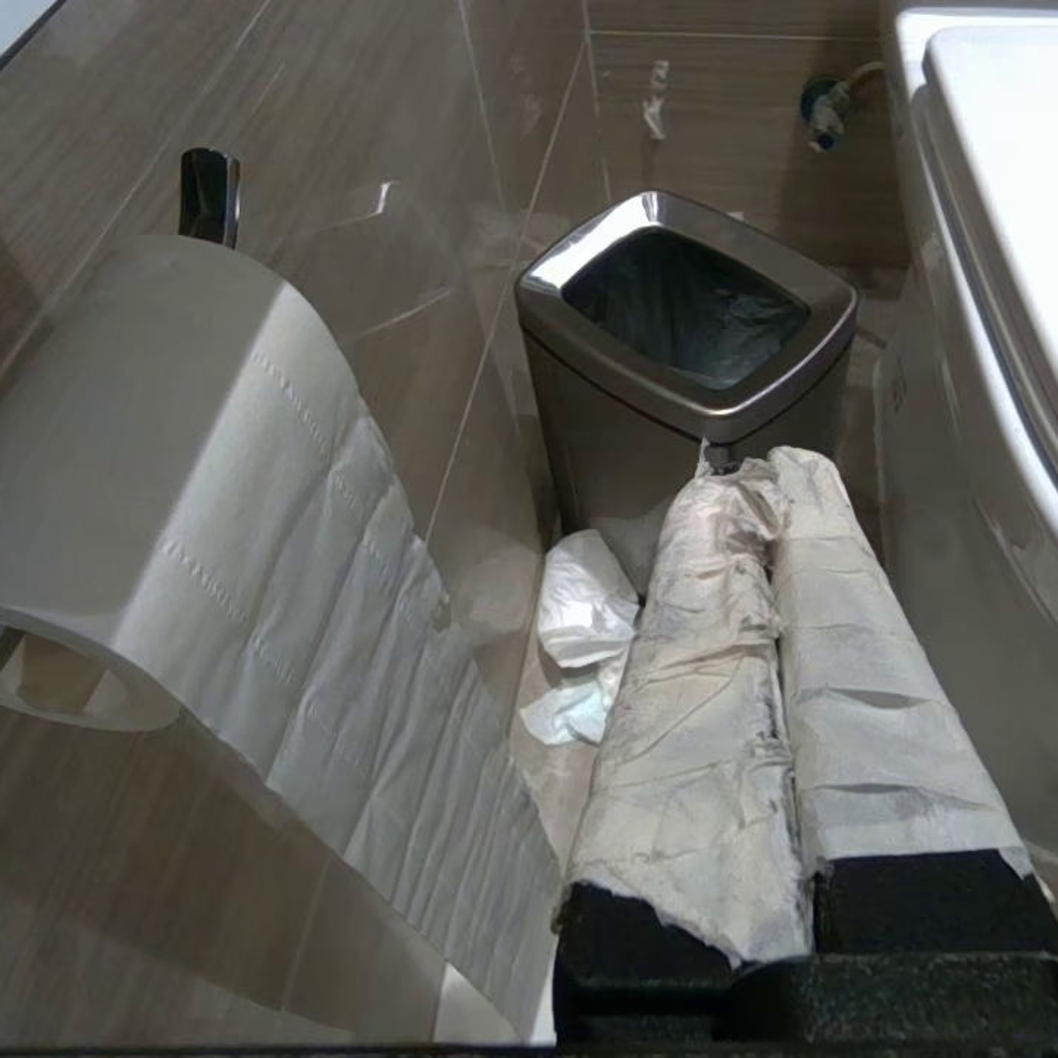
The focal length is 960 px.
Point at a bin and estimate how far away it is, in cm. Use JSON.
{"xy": [691, 328], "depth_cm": 79.1}
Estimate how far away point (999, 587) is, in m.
0.49
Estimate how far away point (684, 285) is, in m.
0.77
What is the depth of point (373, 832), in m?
0.31
